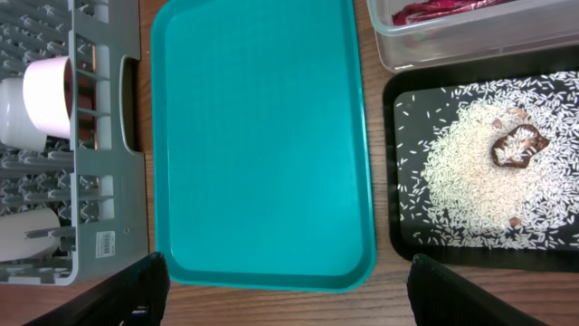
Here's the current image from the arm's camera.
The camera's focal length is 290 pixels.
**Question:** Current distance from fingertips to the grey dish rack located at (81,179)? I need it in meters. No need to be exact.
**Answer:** 0.37 m

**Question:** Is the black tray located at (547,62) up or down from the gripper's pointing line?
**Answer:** up

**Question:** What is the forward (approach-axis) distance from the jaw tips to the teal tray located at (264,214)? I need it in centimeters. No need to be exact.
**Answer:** 24 cm

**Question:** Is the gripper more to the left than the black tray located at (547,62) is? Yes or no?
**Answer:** yes

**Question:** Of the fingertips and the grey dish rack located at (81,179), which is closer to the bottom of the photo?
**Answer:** the fingertips

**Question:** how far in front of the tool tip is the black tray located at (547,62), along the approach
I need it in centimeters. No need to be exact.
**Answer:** 22 cm

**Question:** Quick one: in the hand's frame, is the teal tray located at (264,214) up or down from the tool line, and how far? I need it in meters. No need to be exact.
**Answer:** down by 0.15 m

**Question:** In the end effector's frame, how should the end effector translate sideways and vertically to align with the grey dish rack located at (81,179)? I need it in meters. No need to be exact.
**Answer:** left by 0.26 m and down by 0.10 m

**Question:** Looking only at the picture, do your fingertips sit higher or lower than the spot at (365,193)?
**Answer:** lower

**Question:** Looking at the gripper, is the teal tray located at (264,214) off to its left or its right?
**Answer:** left

